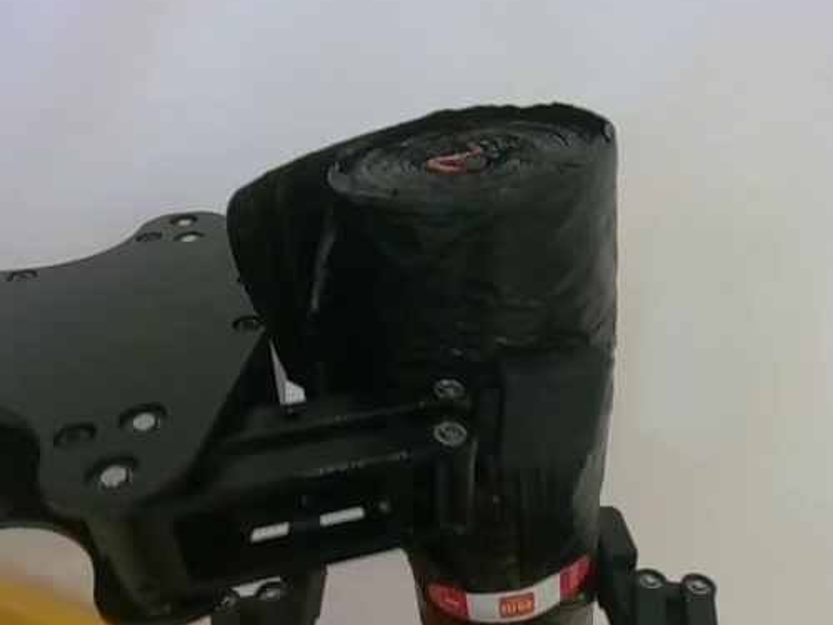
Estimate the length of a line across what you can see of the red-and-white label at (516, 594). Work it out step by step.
Real size ≈ 3.1 cm
Edge pixels: (440, 609), (582, 583)
Apparent size = √((582 − 440)² + (609 − 583)²) = 144 px
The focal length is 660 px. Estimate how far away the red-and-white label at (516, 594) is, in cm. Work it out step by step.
Depth = focal length × real size / apparent size = 660 × 3.1 / 144 = 14.2 cm
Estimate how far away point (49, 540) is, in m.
0.371
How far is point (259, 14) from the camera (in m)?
0.236
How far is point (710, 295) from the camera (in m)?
0.223
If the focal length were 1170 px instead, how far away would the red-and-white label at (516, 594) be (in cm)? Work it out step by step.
Depth = focal length × real size / apparent size = 1170 × 3.1 / 144 = 25.2 cm
